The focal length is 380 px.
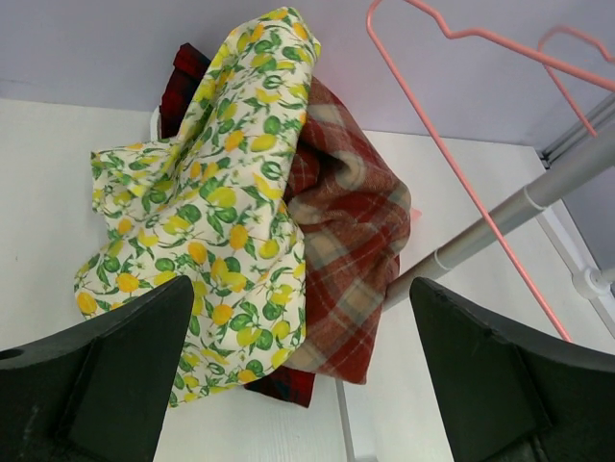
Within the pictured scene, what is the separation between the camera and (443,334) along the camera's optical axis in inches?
4.54

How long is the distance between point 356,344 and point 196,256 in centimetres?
19.2

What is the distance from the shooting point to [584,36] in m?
0.625

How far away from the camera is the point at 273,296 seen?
0.364 meters

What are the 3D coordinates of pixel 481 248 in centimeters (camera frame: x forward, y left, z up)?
(30.6, -14.2, -1.2)

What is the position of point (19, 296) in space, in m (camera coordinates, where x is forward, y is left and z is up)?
(0.466, 0.364, -0.078)

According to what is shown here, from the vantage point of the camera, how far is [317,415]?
1.601 ft

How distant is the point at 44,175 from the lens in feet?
1.814

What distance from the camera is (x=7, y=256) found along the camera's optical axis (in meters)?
0.486

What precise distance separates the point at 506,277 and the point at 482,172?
253mm

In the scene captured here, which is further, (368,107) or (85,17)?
(368,107)

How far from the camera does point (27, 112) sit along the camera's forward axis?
59.6 cm

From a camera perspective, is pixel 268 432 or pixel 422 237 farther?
pixel 422 237

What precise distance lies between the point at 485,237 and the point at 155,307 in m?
0.260

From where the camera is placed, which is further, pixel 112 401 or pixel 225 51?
pixel 225 51

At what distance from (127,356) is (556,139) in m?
1.082

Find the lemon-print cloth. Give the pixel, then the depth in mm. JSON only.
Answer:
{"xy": [203, 241], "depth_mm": 351}

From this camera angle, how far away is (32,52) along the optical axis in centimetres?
53.6
